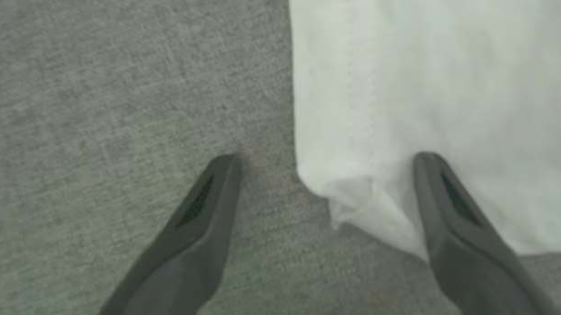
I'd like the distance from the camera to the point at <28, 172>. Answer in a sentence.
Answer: The point at <28, 172> is at a depth of 10.6 cm.
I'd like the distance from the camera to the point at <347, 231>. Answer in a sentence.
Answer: The point at <347, 231> is at a depth of 9.8 cm.
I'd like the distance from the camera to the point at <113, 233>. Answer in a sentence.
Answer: The point at <113, 233> is at a depth of 10.5 cm.
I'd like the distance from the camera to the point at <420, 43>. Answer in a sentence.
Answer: The point at <420, 43> is at a depth of 9.4 cm.
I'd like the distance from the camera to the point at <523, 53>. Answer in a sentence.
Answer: The point at <523, 53> is at a depth of 9.1 cm.
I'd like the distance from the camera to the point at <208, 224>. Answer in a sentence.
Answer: The point at <208, 224> is at a depth of 8.2 cm.
